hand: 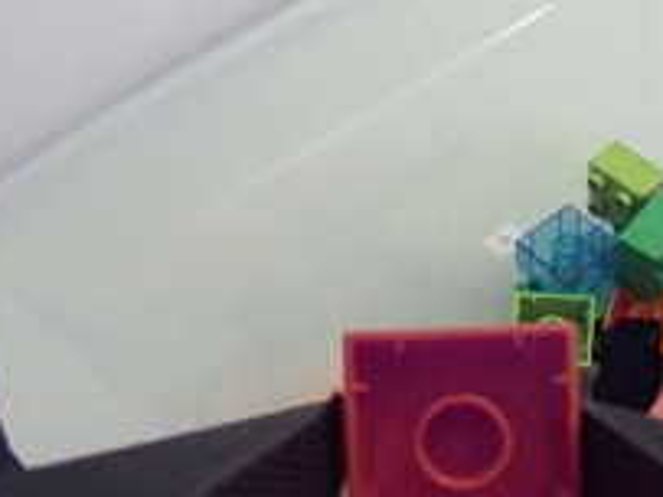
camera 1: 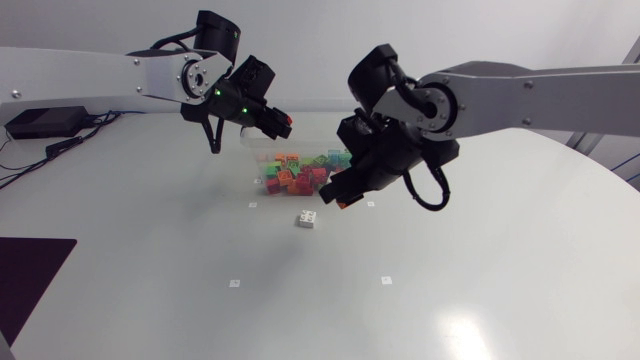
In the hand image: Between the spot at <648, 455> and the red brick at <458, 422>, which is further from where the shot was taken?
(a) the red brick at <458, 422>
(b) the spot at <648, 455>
(a) the red brick at <458, 422>
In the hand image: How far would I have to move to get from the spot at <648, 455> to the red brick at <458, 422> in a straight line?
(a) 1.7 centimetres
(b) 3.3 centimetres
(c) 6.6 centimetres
(b) 3.3 centimetres
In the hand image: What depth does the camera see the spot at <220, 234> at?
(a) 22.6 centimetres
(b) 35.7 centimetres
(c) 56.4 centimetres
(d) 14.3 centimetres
(a) 22.6 centimetres
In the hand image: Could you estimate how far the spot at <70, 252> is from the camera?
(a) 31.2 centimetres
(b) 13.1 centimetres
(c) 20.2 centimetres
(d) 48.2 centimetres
(c) 20.2 centimetres
